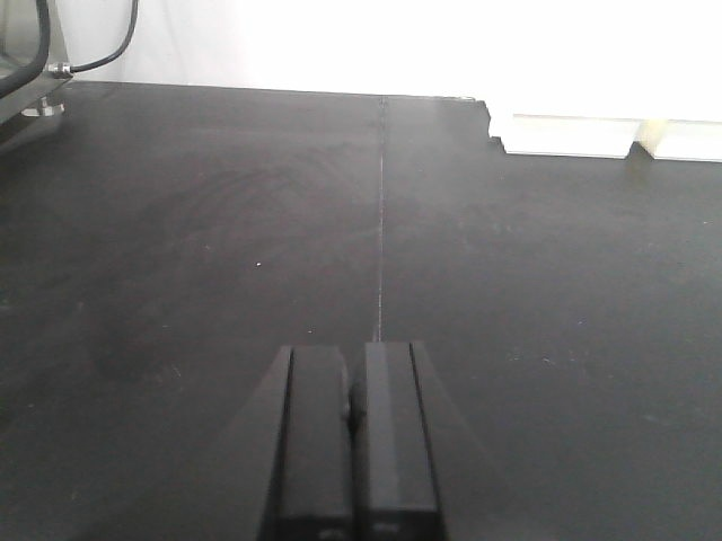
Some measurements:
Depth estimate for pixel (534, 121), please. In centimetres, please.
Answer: 58.1 cm.
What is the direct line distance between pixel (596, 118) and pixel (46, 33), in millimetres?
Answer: 606 mm.
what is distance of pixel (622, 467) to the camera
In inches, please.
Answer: 10.8 in.
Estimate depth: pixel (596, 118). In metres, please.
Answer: 0.568 m.
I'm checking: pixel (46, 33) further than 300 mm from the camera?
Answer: Yep.
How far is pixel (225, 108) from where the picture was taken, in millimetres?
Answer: 712 mm.
